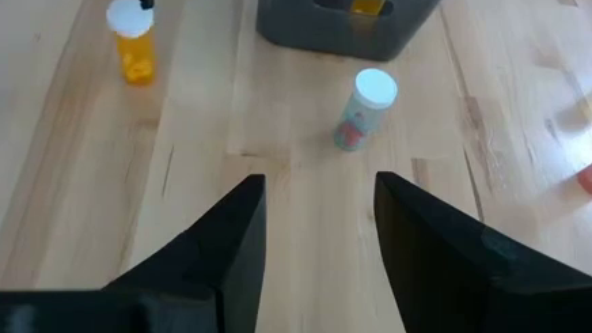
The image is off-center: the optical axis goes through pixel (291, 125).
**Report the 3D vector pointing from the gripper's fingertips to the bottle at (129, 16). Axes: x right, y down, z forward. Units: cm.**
[-10.4, -7.9, 15.0]

